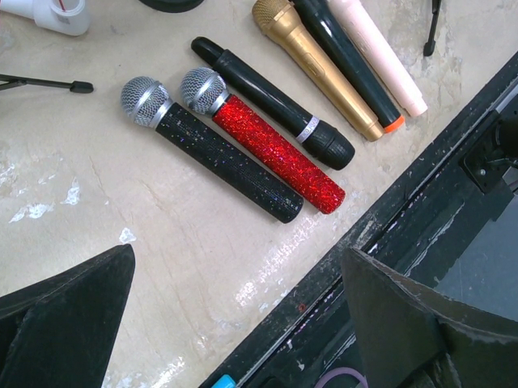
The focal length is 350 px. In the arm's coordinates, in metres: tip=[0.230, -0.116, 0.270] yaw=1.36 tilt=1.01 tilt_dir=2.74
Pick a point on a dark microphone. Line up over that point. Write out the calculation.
Dark microphone: at (320, 137)
Going straight down, the gripper lands at: (180, 247)
Offset right in the image ≈ 0.157 m
Offset up in the image ≈ 0.132 m
Image right, in the arm's axes = (cos(yaw), sin(yaw)) = (cos(1.36), sin(1.36)) = (0.209, 0.978)
Image up, in the arm's axes = (-sin(yaw), cos(yaw)) = (-0.978, 0.209)
Move = offset right * image right + offset up * image up = 0.157 * (0.209, 0.978) + 0.132 * (-0.978, 0.209) = (-0.096, 0.181) m
New position = tip + move = (0.230, -0.116) + (-0.096, 0.181) = (0.134, 0.065) m
Distance to move = sqrt((-0.096)^2 + 0.181^2) = 0.205 m
Lined up before the move (within 0.02 m)? 0.205 >= 0.02, so no
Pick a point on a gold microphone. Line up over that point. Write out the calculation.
Gold microphone: at (274, 15)
Going straight down, the gripper lands at: (180, 247)
Offset right in the image ≈ 0.096 m
Offset up in the image ≈ 0.274 m
Image right, in the arm's axes = (cos(yaw), sin(yaw)) = (cos(1.36), sin(1.36)) = (0.209, 0.978)
Image up, in the arm's axes = (-sin(yaw), cos(yaw)) = (-0.978, 0.209)
Move = offset right * image right + offset up * image up = 0.096 * (0.209, 0.978) + 0.274 * (-0.978, 0.209) = (-0.248, 0.151) m
New position = tip + move = (0.230, -0.116) + (-0.248, 0.151) = (-0.018, 0.035) m
Distance to move = sqrt((-0.248)^2 + 0.151^2) = 0.290 m
Lined up before the move (within 0.02 m)? 0.290 >= 0.02, so no
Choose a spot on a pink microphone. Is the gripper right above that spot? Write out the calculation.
Pink microphone: at (363, 40)
Going straight down, the gripper lands at: (180, 247)
Offset right in the image ≈ 0.226 m
Offset up in the image ≈ 0.275 m
Image right, in the arm's axes = (cos(yaw), sin(yaw)) = (cos(1.36), sin(1.36)) = (0.209, 0.978)
Image up, in the arm's axes = (-sin(yaw), cos(yaw)) = (-0.978, 0.209)
Move = offset right * image right + offset up * image up = 0.226 * (0.209, 0.978) + 0.275 * (-0.978, 0.209) = (-0.222, 0.279) m
New position = tip + move = (0.230, -0.116) + (-0.222, 0.279) = (0.008, 0.163) m
Distance to move = sqrt((-0.222)^2 + 0.279^2) = 0.357 m
Lined up (within 0.02 m)? 0.357 >= 0.02, so no
